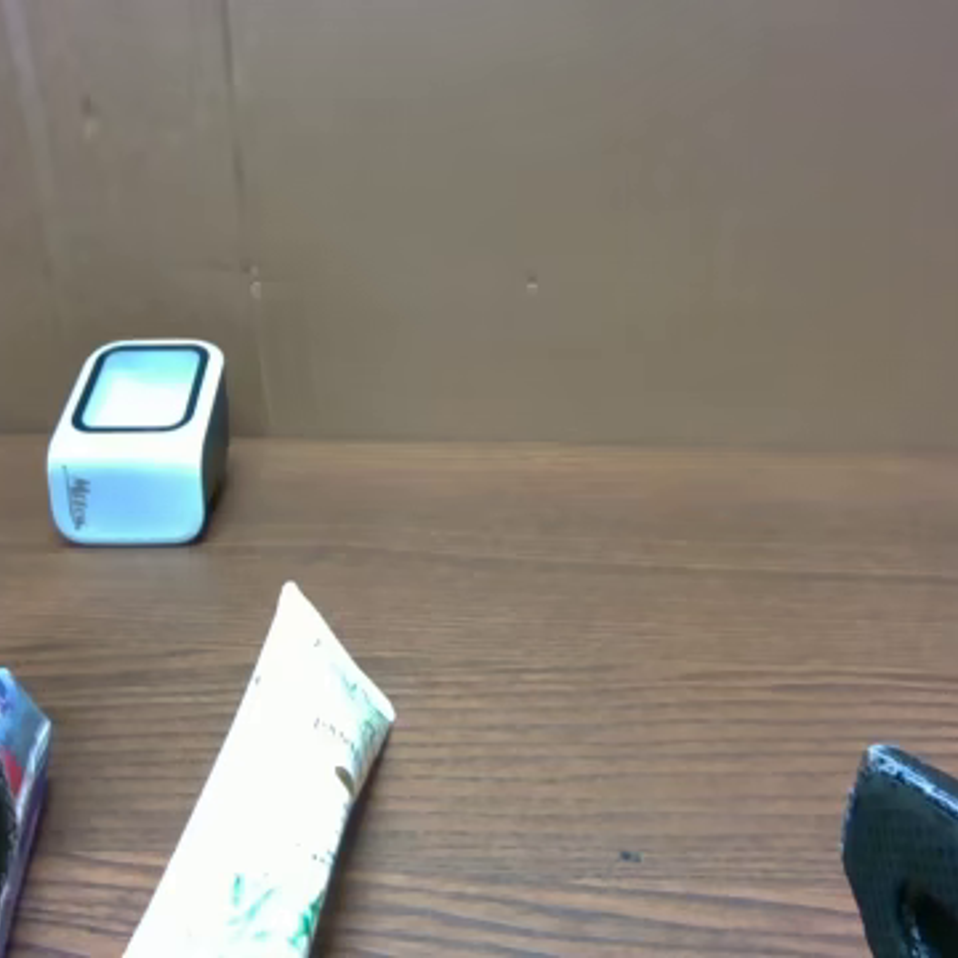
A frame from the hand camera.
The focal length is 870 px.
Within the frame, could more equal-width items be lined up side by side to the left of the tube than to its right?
No

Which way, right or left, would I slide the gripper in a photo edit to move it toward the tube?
Left

